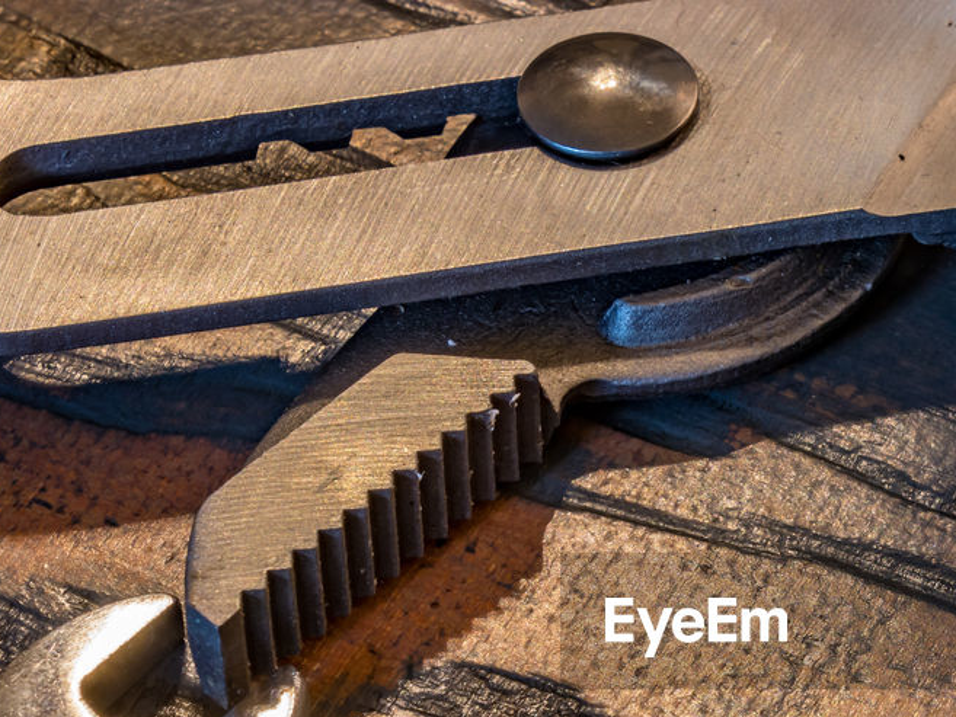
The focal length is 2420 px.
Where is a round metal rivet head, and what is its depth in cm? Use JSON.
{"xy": [607, 95], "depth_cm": 18.9}
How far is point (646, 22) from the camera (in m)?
0.196
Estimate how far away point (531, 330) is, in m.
0.187
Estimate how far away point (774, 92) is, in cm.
19.1
